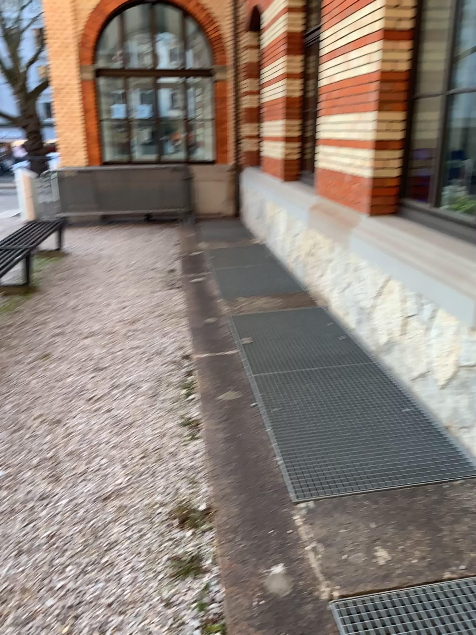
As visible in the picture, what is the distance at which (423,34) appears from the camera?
3877mm

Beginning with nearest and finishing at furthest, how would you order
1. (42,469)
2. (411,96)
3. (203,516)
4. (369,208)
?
1. (203,516)
2. (42,469)
3. (411,96)
4. (369,208)

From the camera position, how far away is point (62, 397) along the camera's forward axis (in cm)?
342

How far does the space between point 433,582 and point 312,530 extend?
49 cm

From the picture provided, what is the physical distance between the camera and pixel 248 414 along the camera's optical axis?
10.3 feet

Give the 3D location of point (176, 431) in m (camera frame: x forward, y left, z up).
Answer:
(3.02, 0.35, -0.69)

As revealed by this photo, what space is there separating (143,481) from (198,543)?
1.69ft

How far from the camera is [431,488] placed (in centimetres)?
240

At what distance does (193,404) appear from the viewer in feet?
10.8

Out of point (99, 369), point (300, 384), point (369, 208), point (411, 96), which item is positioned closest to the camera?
point (300, 384)

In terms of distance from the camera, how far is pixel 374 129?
4262 millimetres

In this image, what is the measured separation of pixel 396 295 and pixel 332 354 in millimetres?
628

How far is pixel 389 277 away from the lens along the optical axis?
388 cm

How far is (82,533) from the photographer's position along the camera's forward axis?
2.25 metres

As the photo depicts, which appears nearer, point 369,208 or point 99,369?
point 99,369

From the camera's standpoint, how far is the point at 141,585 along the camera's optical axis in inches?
77.7

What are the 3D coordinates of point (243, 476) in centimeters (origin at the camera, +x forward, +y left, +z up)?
(259, -3, -82)

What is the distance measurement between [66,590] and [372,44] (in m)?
4.26

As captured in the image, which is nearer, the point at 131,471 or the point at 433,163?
the point at 131,471

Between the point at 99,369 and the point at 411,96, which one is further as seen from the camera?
the point at 411,96

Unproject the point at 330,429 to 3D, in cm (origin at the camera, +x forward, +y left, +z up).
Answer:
(293, -52, -66)

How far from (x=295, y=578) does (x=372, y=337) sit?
94.1 inches

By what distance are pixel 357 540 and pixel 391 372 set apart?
1581 mm
